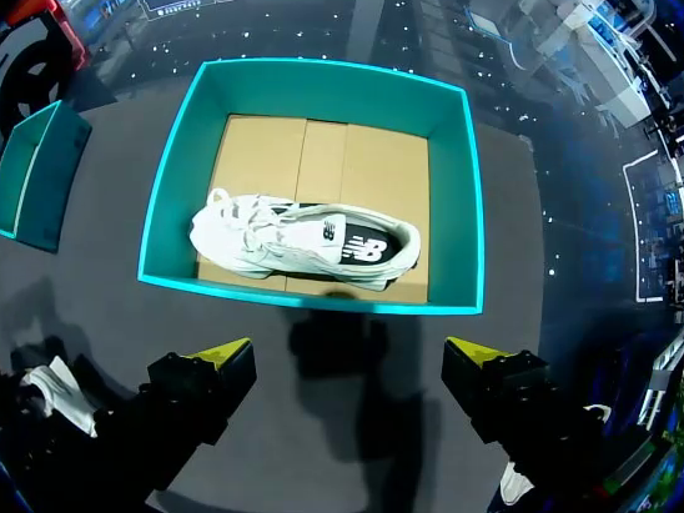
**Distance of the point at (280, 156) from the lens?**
38.7 cm.

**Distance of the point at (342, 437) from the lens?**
35.1 cm.

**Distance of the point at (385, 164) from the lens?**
40.3 cm.

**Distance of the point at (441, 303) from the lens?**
34.0 cm.

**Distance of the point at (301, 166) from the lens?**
38.9 cm.

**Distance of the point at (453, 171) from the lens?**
32.3 cm.

